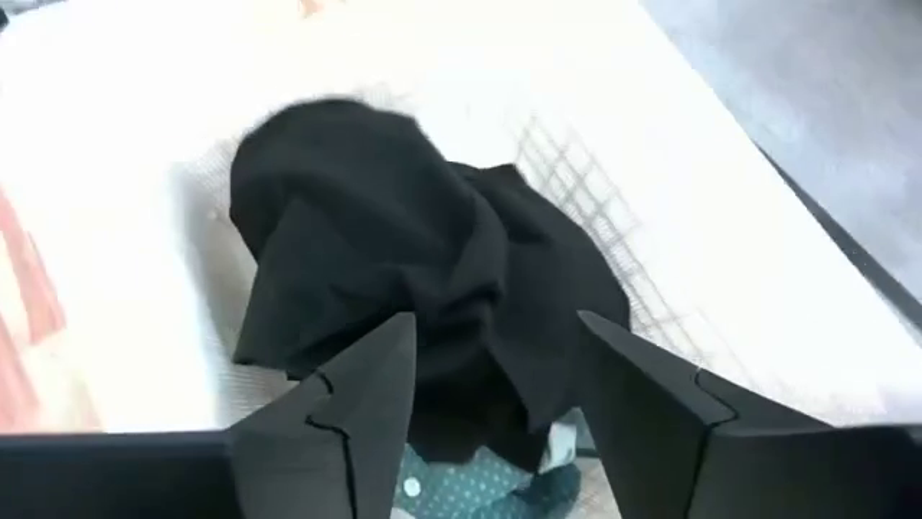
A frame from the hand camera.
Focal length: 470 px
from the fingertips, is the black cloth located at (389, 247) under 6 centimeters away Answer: no
